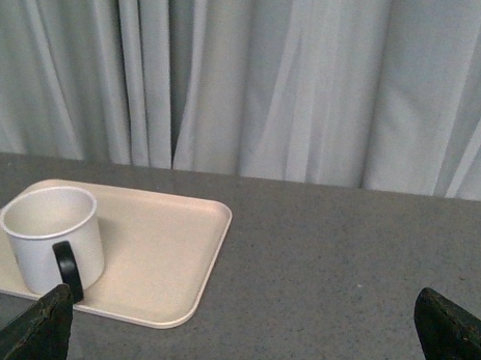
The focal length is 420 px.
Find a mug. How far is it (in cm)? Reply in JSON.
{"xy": [49, 224], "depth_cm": 45.1}
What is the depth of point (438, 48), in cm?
46.6
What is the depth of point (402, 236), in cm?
51.9
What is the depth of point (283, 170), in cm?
62.5
